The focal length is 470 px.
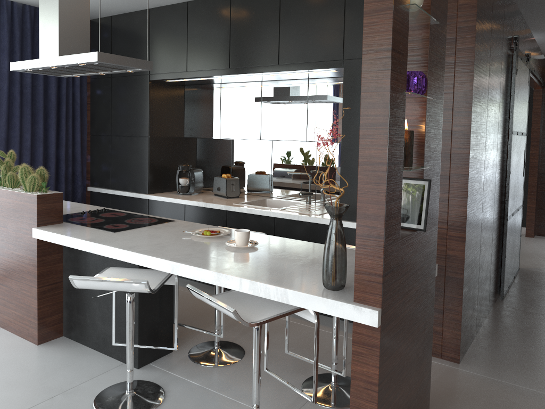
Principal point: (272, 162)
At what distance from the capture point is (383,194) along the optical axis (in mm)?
1669

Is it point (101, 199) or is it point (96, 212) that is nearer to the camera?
point (96, 212)

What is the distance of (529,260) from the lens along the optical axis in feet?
17.8

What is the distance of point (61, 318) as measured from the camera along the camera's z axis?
123 inches

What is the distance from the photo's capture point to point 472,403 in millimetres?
2453

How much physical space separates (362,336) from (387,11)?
1173mm

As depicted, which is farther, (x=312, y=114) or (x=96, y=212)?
(x=312, y=114)

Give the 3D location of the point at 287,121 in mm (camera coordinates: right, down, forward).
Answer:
(132, -373, 4240)

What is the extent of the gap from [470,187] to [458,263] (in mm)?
465

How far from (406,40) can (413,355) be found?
133 cm

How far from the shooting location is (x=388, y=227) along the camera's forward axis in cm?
170

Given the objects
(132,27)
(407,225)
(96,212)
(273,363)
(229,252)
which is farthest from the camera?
(132,27)

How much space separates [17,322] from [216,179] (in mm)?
2045

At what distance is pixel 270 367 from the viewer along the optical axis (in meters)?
2.78

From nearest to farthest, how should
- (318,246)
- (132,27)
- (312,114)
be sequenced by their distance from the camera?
(318,246), (312,114), (132,27)

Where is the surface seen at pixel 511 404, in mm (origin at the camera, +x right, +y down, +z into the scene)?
(1245, 1261, 2452)

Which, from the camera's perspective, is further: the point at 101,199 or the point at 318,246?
the point at 101,199

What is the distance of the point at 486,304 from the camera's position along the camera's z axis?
3.59 metres

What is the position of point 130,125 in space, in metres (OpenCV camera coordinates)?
(-1.43, -0.37, 4.72)

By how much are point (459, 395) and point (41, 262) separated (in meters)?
2.59

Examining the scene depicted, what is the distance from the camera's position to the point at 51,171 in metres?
4.77

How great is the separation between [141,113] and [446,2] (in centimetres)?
322

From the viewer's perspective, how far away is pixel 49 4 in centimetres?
335
